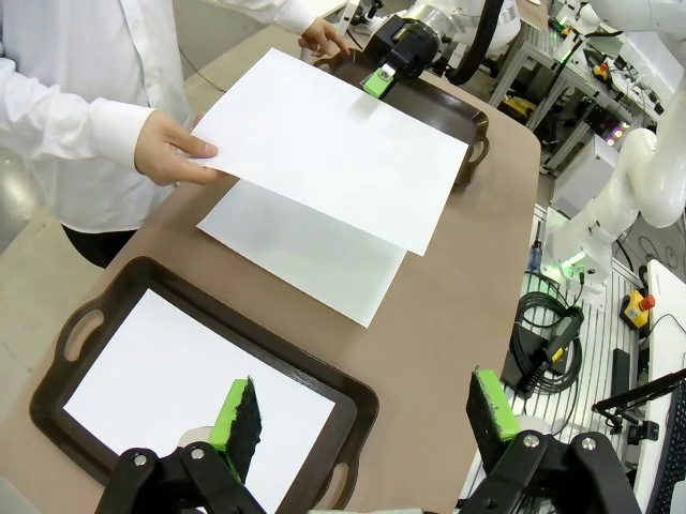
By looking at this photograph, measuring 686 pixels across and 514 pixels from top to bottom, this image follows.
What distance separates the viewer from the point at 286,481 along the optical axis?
0.419 m

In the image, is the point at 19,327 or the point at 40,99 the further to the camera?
the point at 19,327

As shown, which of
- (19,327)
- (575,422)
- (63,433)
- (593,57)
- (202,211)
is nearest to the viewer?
(63,433)

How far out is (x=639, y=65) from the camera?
63.09 inches

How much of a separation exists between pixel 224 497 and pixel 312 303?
18.51 inches

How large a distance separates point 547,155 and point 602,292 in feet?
5.380

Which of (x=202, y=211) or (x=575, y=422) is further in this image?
(x=575, y=422)

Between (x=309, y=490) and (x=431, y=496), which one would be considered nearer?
(x=309, y=490)

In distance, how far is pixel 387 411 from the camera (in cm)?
49.7

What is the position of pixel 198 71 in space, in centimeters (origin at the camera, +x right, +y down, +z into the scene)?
(-88.2, -118.2, 209.1)

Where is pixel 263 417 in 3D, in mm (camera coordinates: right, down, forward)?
(-98, 194, 452)

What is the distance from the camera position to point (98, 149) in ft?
1.235

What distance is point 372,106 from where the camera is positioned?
497mm

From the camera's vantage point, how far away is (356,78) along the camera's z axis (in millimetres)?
824

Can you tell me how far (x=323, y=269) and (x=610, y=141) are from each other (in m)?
2.312

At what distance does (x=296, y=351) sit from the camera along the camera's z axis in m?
0.482

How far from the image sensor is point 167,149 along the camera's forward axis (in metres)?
0.383

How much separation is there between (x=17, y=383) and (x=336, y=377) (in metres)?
1.455

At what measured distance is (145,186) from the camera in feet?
2.029

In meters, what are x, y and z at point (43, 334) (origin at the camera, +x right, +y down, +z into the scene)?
(-1.202, 0.293, 1.217)

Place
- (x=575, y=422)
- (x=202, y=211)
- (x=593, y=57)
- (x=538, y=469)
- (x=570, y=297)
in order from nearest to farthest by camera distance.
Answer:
(x=538, y=469) < (x=202, y=211) < (x=575, y=422) < (x=570, y=297) < (x=593, y=57)

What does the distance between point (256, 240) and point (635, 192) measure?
0.748 m

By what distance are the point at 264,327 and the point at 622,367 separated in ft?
2.869
